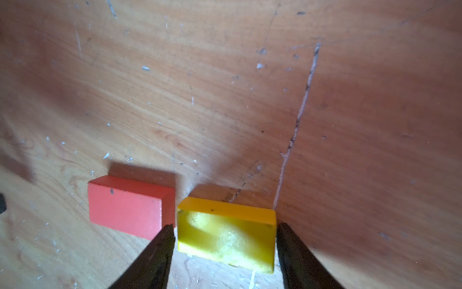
Q: For alignment with the red block at (125, 202), what lateral step should the arm take?
(A) 69 millimetres left
(B) 69 millimetres right
A: (A) 69 millimetres left
Q: What's the z-distance of the yellow block at (224, 235) from the camera?
(A) 47 millimetres
(B) 89 millimetres
(C) 25 millimetres
A: (B) 89 millimetres
Q: find the forward offset of the red block at (125, 202) from the fingertips along the gripper's pointing direction
A: 18 millimetres
